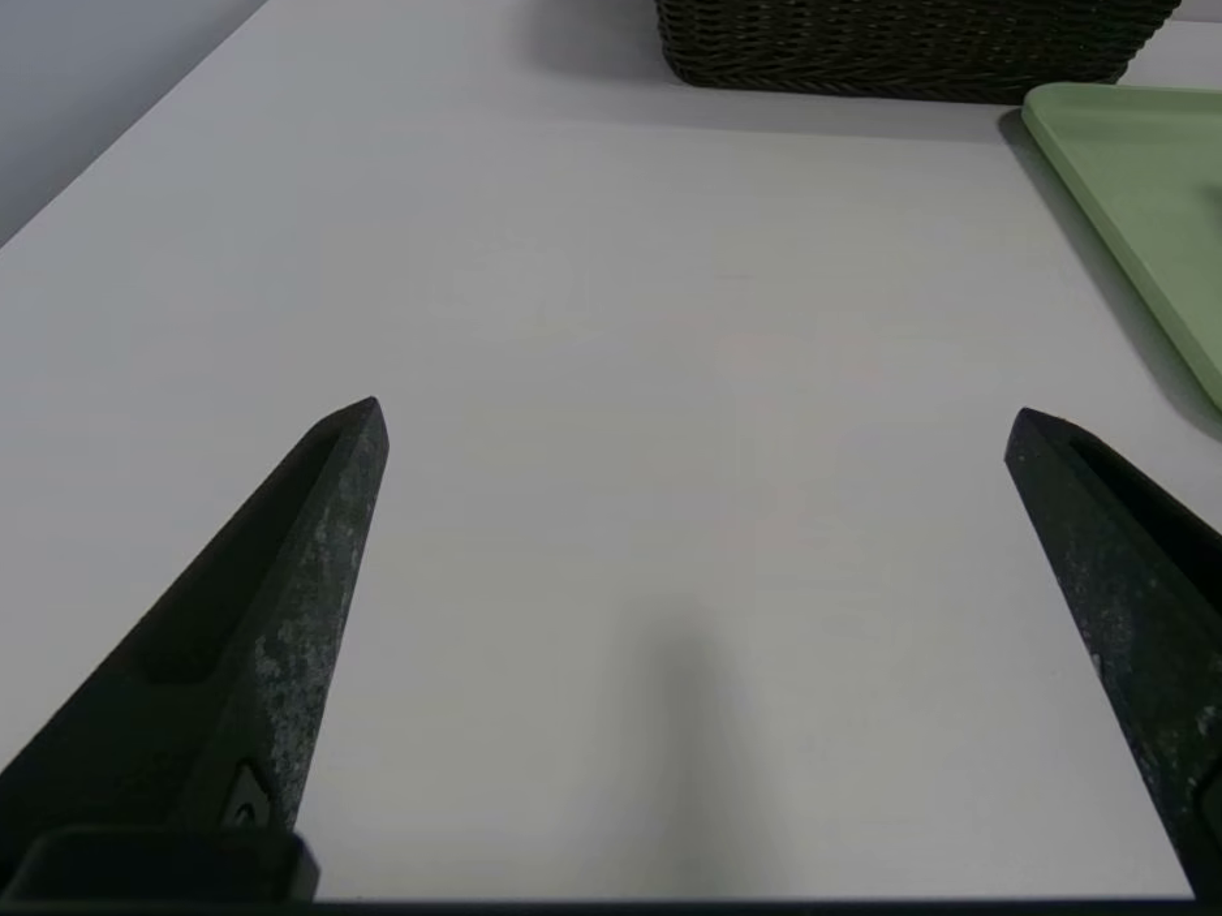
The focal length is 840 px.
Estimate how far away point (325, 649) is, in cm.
9.7
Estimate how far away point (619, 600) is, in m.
0.208
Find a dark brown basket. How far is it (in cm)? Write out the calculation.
Pixel: (906, 38)
Endpoints: (663, 40), (1145, 40)
Apparent span = 1145 - 663 = 482 px
Actual span ~ 23.5 cm
Depth = focal length * actual span / apparent span = 840 * 23.5 / 482 = 41.0 cm
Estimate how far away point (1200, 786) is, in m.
0.081
